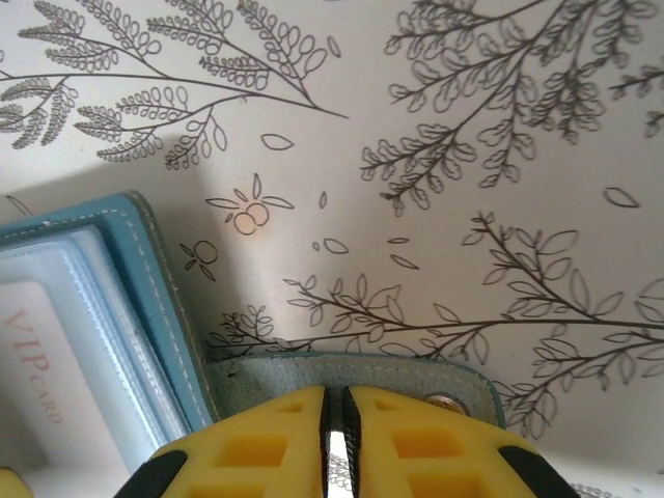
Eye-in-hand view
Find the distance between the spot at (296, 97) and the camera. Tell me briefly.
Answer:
76 mm.
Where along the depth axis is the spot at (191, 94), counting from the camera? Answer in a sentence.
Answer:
It's about 81 mm away.
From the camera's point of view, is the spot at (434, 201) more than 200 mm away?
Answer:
No.
